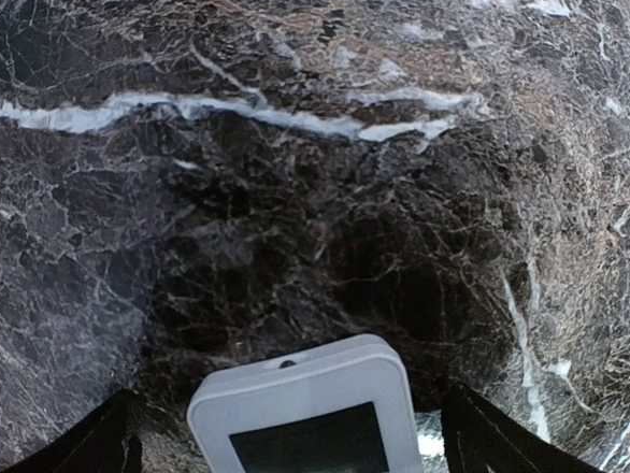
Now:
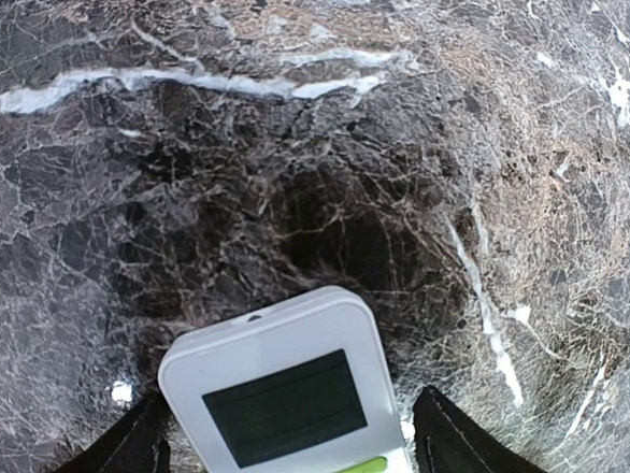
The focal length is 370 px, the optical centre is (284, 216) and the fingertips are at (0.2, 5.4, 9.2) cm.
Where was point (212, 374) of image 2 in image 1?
[240, 417]
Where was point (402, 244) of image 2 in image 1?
[455, 297]
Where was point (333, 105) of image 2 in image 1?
[400, 150]
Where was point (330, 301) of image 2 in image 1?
[364, 355]
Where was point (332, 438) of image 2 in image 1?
out of view
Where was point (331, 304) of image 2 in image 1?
[365, 359]
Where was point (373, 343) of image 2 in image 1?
[403, 398]
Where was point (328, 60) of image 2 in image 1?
[397, 101]
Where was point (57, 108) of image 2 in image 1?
[109, 130]
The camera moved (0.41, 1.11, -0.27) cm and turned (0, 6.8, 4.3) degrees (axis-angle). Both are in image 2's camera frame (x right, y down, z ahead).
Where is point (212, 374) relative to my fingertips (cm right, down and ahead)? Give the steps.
In image 1: (240, 417)
Lens distortion: too large to triangulate
Estimated depth ≈ 8.0 cm
Right of the camera ≈ -1.7 cm
Down from the camera ≈ 3.7 cm
Offset = (right, down, depth) - fingertips = (-1.7, 3.7, 8.0) - (0.2, 5.4, 9.2) = (-1.9, -1.7, -1.2) cm
If I closed now, would that point be between the fingertips? no
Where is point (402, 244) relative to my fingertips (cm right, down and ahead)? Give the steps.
In image 1: (455, 297)
Lens distortion: too large to triangulate
Estimated depth ≈ 10.1 cm
Right of the camera ≈ 3.4 cm
Down from the camera ≈ 0.8 cm
Offset = (right, down, depth) - fingertips = (3.4, 0.8, 10.1) - (0.2, 5.4, 9.2) = (3.2, -4.6, 0.9) cm
If I closed now, would that point be between the fingertips? no
